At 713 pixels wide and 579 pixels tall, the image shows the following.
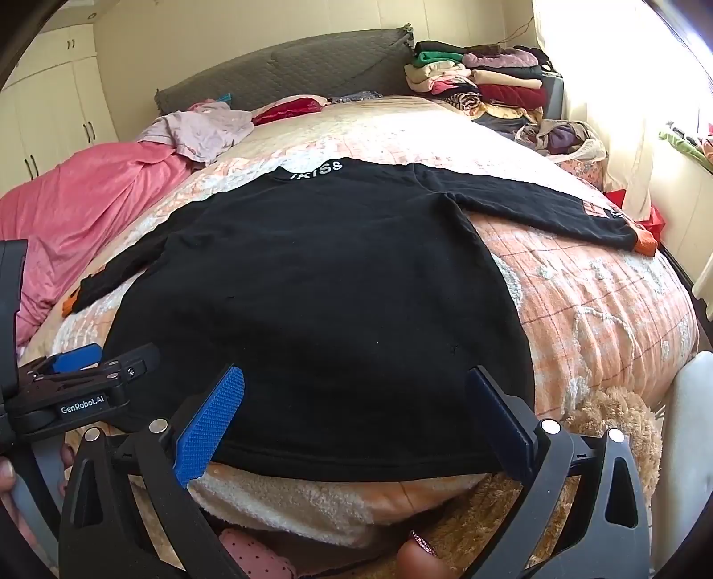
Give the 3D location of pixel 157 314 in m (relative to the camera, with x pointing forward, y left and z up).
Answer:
(0.229, 0.203, -0.023)

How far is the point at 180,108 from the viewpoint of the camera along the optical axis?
60.35 inches

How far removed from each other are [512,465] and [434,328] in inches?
5.36

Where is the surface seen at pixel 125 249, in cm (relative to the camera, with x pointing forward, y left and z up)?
(39.9, 45.6, 8.5)

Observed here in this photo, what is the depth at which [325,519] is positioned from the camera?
0.519 ft

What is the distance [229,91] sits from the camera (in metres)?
1.538

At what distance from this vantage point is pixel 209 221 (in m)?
0.379

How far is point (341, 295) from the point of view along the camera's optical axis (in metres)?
0.222

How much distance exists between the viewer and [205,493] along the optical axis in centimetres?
14.8

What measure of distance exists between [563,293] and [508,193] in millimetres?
178

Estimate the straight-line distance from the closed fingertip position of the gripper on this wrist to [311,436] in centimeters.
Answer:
7.4

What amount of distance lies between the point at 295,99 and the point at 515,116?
138.8 cm

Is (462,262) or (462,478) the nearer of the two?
(462,478)

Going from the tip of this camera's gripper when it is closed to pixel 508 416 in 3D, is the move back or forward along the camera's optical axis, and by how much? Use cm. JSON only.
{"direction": "back", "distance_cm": 5.7}

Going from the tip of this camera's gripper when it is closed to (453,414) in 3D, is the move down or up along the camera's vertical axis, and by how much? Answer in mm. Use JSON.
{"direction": "down", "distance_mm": 44}

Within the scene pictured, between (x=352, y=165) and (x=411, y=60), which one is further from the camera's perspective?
(x=411, y=60)

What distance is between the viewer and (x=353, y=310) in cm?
21.1

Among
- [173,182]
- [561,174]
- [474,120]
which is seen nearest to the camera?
[561,174]

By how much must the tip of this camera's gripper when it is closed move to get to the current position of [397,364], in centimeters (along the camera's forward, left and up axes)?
(5.2, -2.9, -1.2)

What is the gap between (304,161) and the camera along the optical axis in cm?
54.9

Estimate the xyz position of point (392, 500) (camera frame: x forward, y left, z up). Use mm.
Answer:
(162, -29, -158)

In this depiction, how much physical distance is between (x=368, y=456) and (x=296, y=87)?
222.1 centimetres

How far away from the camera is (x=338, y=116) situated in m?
1.026

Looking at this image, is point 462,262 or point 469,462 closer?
point 469,462

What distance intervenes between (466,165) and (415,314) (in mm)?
365

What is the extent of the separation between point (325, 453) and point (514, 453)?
0.424ft

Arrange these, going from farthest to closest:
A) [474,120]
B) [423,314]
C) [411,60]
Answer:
[411,60] → [474,120] → [423,314]
